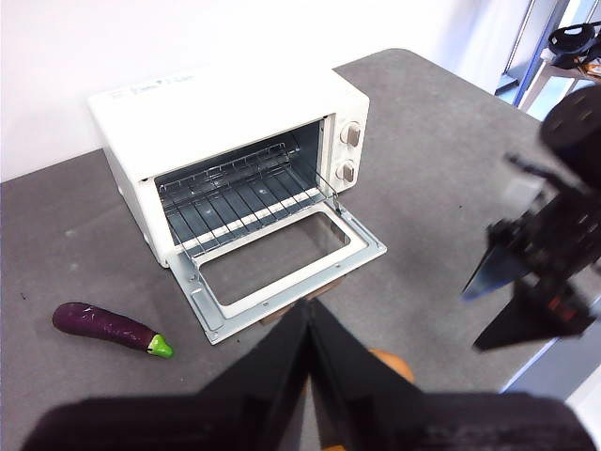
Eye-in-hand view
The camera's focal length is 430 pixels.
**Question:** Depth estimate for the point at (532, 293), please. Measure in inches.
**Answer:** 14.8

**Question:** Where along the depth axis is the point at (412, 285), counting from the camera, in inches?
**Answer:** 25.7

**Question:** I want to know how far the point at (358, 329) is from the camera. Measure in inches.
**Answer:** 23.7

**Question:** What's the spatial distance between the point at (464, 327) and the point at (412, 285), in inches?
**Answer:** 3.7

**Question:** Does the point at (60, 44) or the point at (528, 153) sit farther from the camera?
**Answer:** point at (528, 153)

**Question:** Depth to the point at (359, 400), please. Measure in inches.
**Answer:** 2.5

